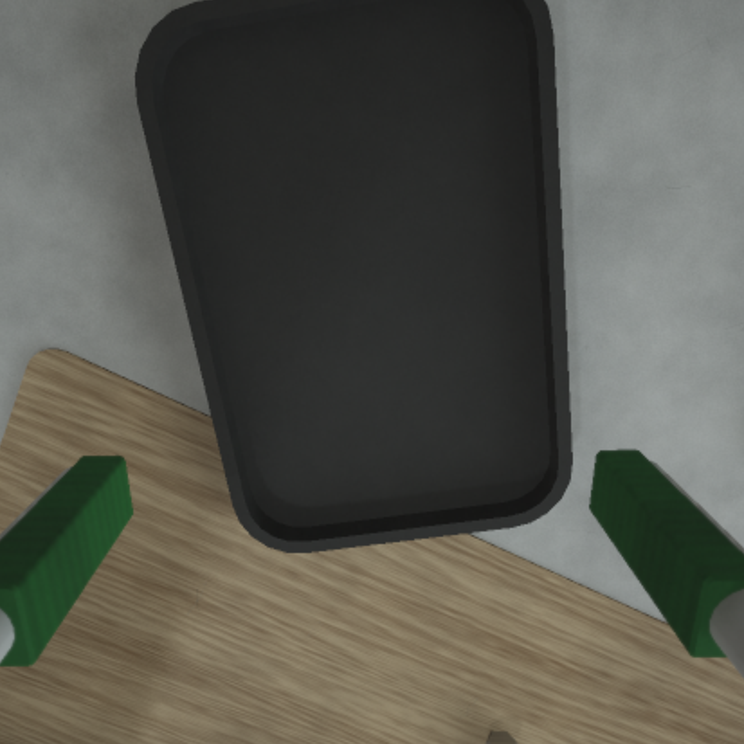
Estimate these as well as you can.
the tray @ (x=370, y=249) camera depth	26.6 centimetres
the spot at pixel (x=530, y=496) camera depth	29.8 centimetres
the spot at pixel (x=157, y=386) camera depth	29.2 centimetres
